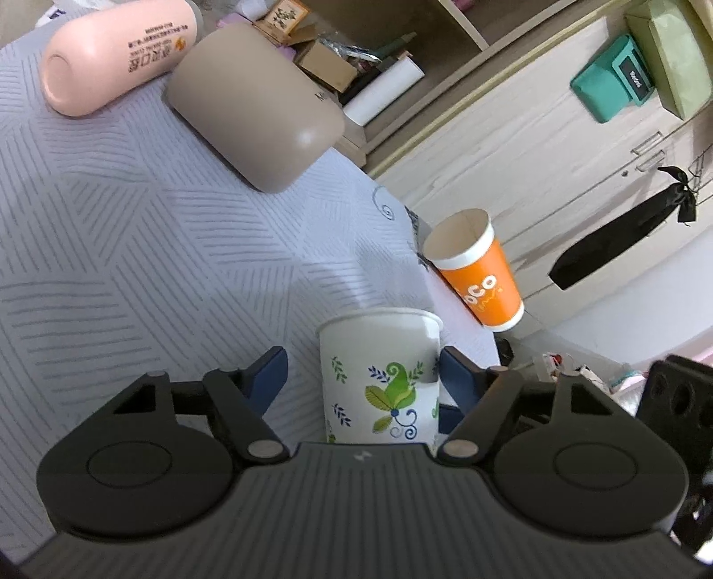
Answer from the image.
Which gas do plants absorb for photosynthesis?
Carbon dioxide
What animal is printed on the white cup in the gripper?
No animal; it has leaves and swirls.
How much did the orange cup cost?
I can't tell its price from the photo.
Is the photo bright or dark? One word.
Bright
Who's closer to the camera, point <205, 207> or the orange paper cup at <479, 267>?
Point <205, 207>
